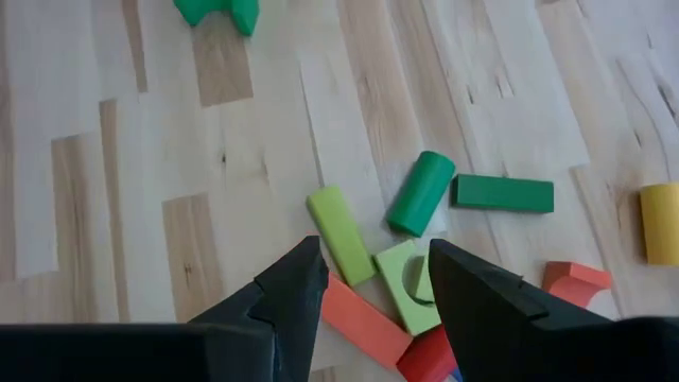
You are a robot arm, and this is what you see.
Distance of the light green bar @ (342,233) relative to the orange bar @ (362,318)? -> 0.063m
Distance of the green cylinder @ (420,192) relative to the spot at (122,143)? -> 0.251m
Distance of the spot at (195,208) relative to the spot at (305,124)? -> 0.113m
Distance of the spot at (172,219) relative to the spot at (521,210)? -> 0.276m
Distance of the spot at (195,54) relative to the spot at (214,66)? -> 0.021m
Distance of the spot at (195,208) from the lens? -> 0.278m
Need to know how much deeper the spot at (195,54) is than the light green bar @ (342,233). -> 0.044m
